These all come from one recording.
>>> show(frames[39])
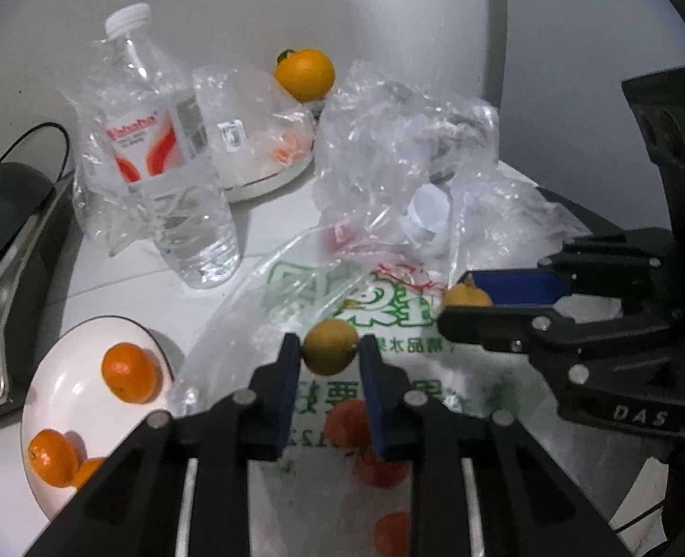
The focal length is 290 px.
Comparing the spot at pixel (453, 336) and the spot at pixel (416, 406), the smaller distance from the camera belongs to the spot at pixel (416, 406).
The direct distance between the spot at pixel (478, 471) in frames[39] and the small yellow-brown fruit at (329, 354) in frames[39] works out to 7.3 centimeters.
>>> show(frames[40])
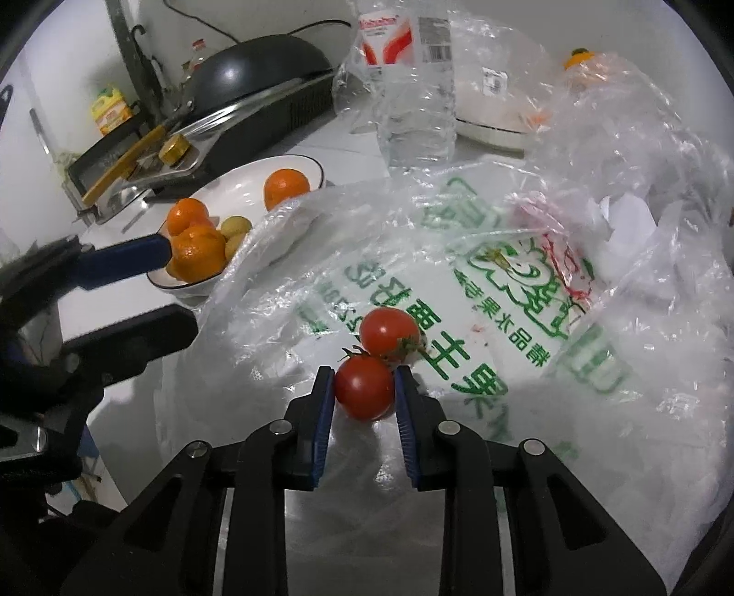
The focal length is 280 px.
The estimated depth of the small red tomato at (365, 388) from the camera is 11.0 centimeters.
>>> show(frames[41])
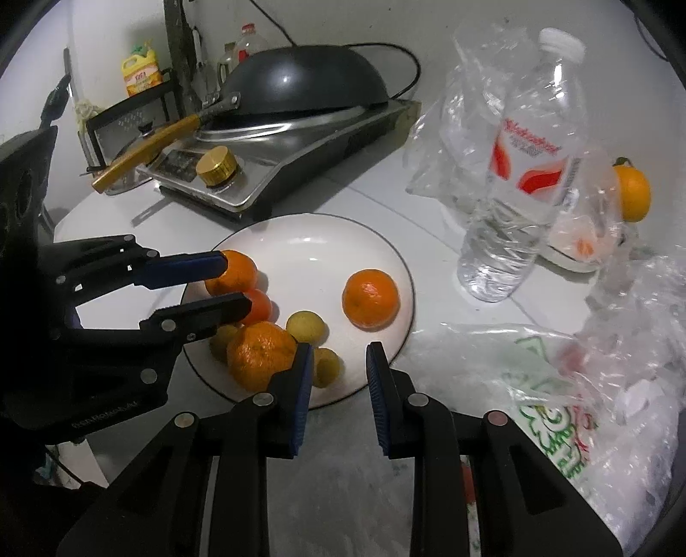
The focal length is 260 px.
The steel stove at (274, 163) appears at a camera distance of 22.7 centimeters.
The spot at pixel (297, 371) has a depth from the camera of 9.7 centimeters.
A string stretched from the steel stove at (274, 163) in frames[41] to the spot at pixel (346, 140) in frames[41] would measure 13.6 centimeters.
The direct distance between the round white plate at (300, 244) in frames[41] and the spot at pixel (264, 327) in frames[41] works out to 11.1 centimeters.
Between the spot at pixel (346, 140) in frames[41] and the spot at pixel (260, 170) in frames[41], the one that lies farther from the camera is the spot at pixel (346, 140) in frames[41].
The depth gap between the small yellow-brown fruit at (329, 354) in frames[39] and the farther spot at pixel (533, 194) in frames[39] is 8.4 centimeters.
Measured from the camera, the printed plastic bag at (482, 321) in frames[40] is 14.2 centimeters away.
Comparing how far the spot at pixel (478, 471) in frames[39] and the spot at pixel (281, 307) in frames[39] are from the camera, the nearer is the spot at pixel (478, 471) in frames[39].
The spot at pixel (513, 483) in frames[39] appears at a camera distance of 4.4 centimeters.
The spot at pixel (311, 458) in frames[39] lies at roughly 14.0 centimeters from the camera.
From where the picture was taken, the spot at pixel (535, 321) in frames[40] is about 13.5 centimeters away.
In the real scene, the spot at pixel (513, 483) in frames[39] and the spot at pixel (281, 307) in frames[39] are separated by 16.9 centimeters, point to point.
